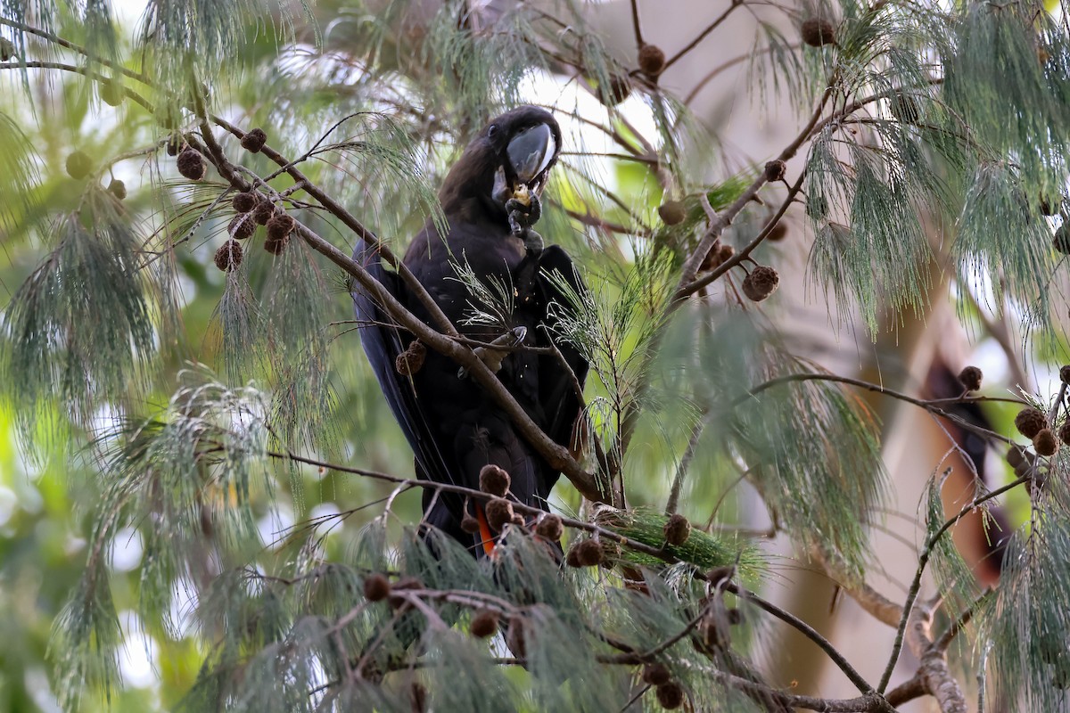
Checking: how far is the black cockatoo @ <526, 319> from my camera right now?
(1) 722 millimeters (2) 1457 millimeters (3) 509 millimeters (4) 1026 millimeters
2
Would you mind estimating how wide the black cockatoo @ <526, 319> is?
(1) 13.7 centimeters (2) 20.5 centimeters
2
